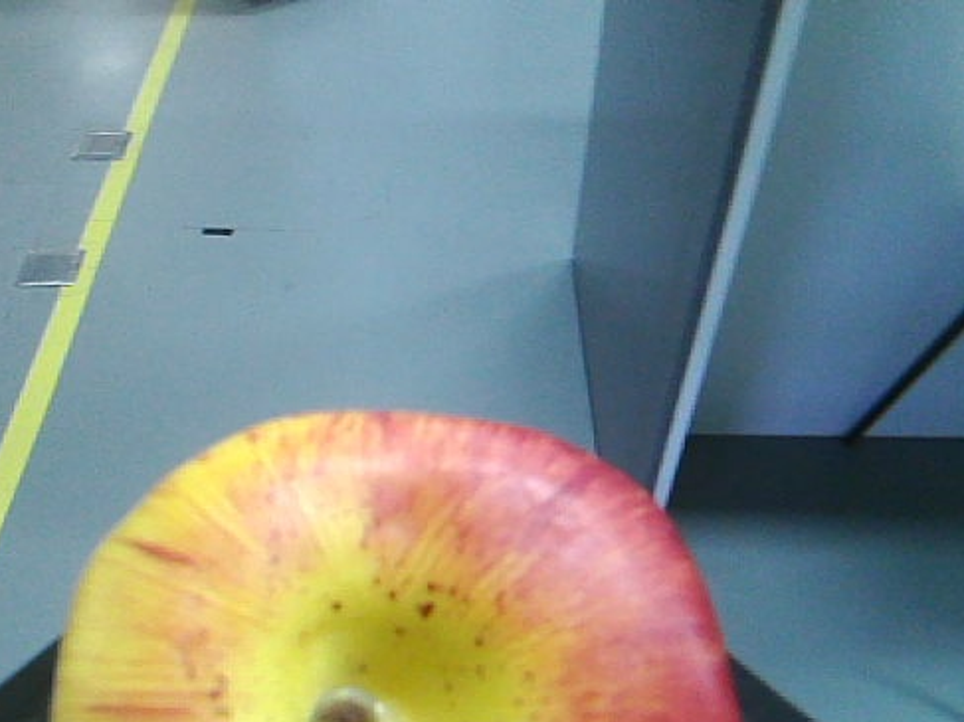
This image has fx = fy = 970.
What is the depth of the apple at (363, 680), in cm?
8.9
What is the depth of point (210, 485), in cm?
9.7
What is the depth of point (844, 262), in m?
1.333
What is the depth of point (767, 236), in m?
1.308
